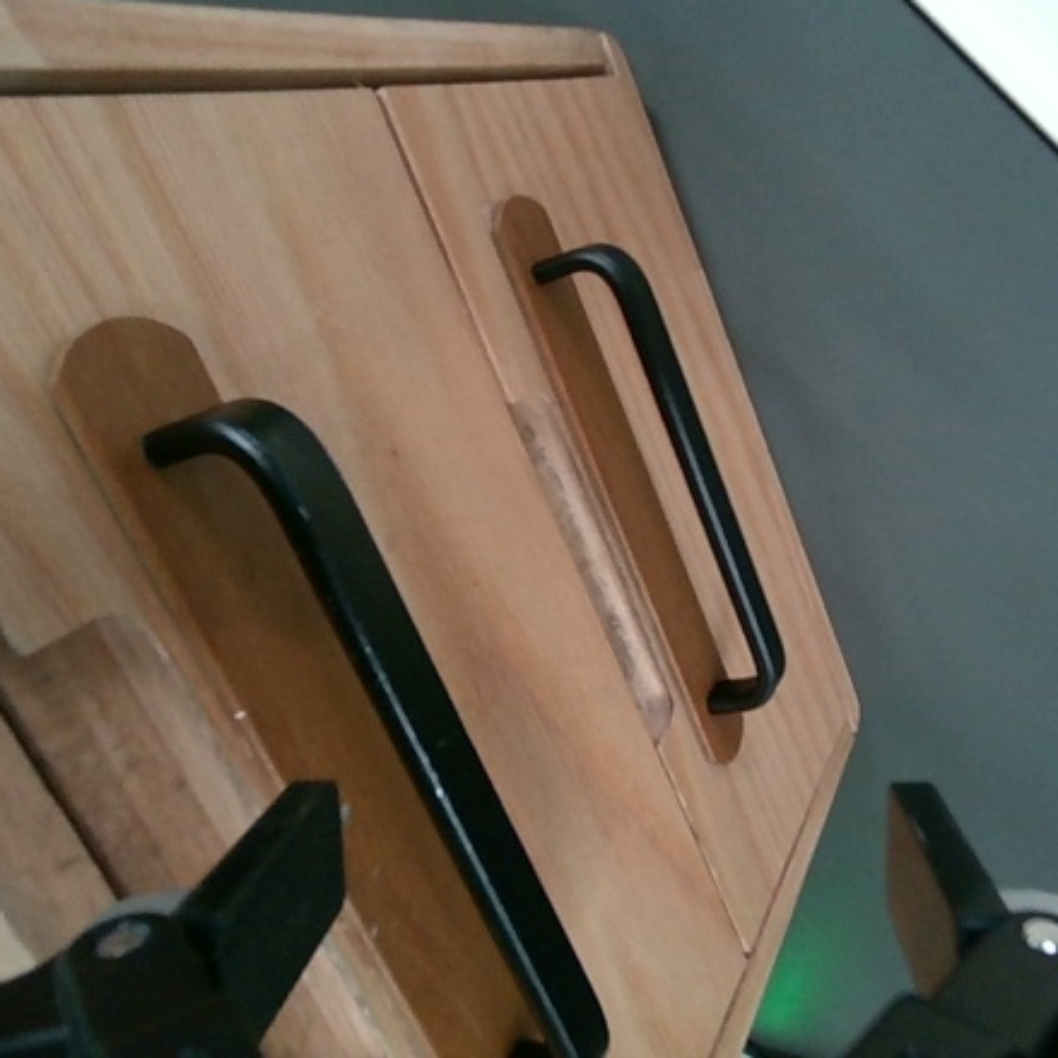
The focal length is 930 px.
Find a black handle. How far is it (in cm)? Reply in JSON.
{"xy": [251, 432], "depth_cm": 16.1}
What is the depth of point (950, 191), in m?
0.356
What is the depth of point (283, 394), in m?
0.205
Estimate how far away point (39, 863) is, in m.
0.148
